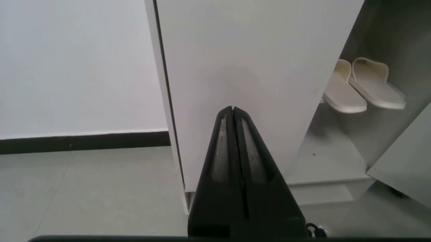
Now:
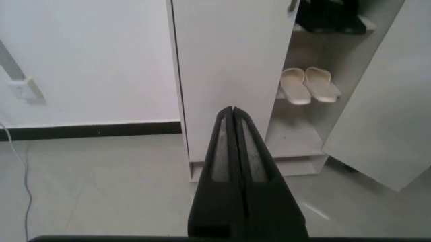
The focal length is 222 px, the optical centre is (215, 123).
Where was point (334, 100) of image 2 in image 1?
[402, 106]
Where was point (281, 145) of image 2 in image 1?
[311, 165]
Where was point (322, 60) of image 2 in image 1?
[369, 50]
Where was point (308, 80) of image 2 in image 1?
[355, 77]
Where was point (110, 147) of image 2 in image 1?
[84, 164]
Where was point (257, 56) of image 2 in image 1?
[299, 31]
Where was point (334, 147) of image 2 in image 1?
[389, 172]
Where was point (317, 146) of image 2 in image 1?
[360, 168]
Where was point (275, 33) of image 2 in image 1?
out of view
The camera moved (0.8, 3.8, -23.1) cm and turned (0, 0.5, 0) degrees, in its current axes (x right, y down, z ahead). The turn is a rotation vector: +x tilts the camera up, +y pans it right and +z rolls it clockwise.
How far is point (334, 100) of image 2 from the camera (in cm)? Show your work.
Match in image 1: (402, 106)
Lens distortion: small
Corrected for the turn = (402, 106) rotated by (0, -0.5, 0) degrees = (399, 106)
Parallax in x = 399 - 334 = 65 px
Pixels from centre = 399 - 215 = 184 px
Depth = (focal length * move right - pixels from centre * move ahead) / parallax = (222 * 0.8 - 184 * (-23.1)) / 65 = (177.6 - (-4250.4)) / 65 = 4428 / 65 = 68.1 cm
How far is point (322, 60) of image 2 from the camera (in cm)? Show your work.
Match in image 1: (369, 50)
Lens distortion: small
Corrected for the turn = (369, 50) rotated by (0, -0.5, 0) degrees = (366, 50)
Parallax in x = 366 - 322 = 44 px
Pixels from centre = 366 - 215 = 151 px
Depth = (focal length * move right - pixels from centre * move ahead) / parallax = (222 * 0.8 - 151 * (-23.1)) / 44 = (177.6 - (-3488.1)) / 44 = 3665.7 / 44 = 83.3 cm
